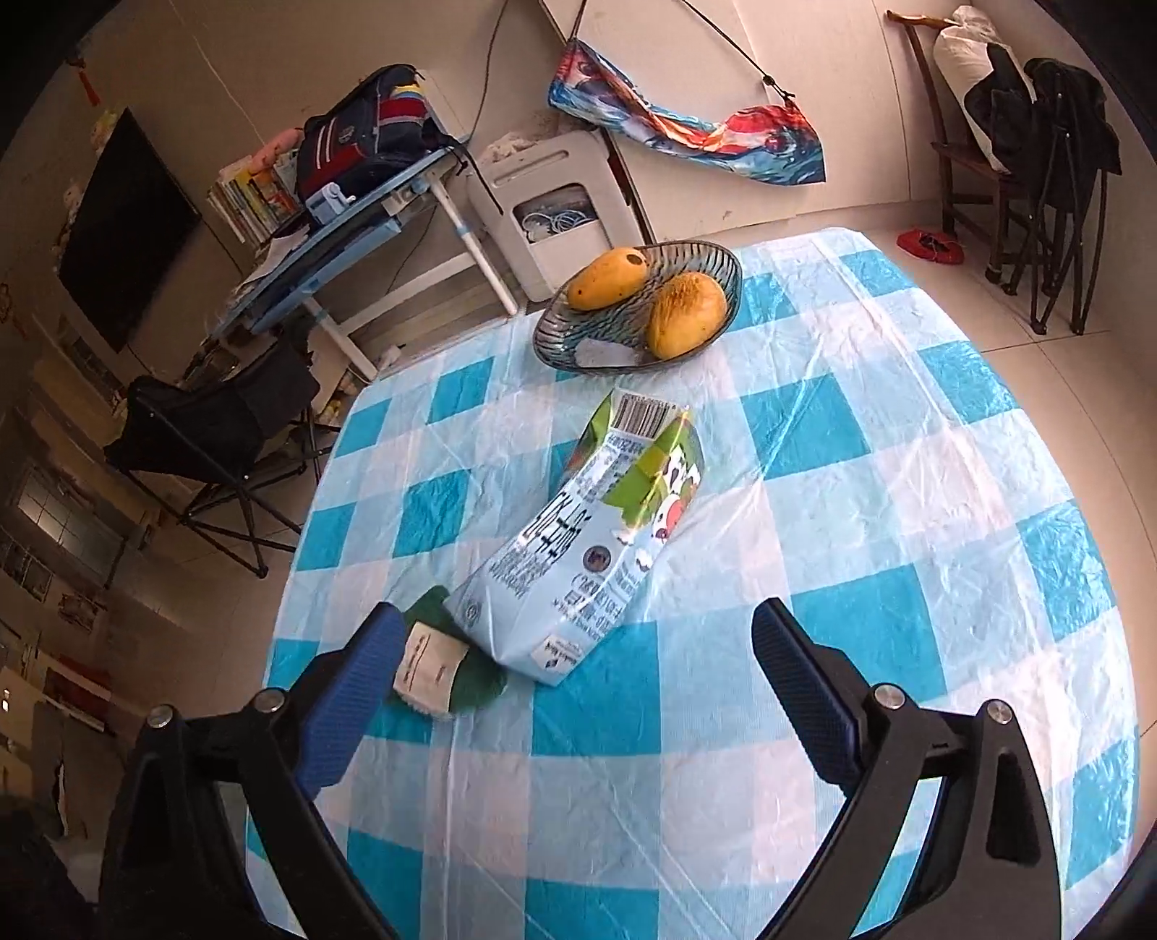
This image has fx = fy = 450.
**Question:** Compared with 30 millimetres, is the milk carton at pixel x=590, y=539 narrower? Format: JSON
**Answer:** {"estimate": false}

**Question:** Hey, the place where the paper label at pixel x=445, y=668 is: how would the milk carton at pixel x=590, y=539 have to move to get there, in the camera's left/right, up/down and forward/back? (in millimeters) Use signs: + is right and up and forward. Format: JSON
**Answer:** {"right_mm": -58, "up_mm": -55, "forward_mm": 7}

